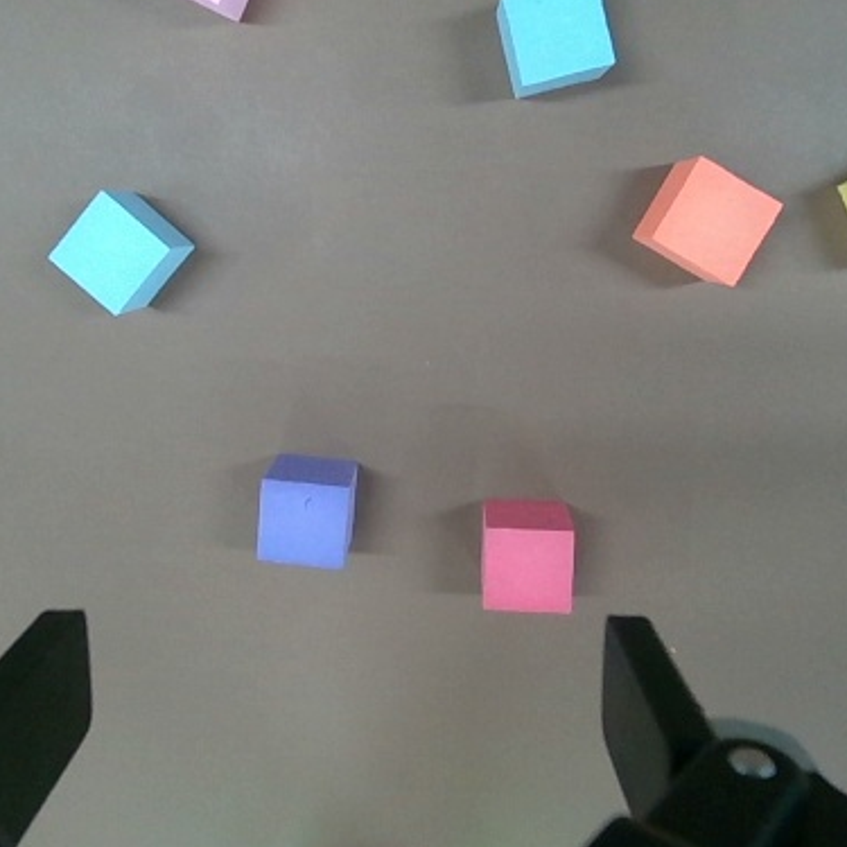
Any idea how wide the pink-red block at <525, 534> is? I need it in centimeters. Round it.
Something like 6 centimeters.

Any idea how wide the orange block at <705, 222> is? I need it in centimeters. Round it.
Something like 7 centimeters.

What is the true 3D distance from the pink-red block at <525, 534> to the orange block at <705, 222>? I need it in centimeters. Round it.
Roughly 24 centimeters.

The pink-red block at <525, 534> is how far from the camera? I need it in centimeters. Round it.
Roughly 59 centimeters from the viewpoint.

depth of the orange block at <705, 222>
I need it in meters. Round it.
About 0.56 meters from the camera.

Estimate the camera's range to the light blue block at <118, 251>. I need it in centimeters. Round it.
It's 58 centimeters away.

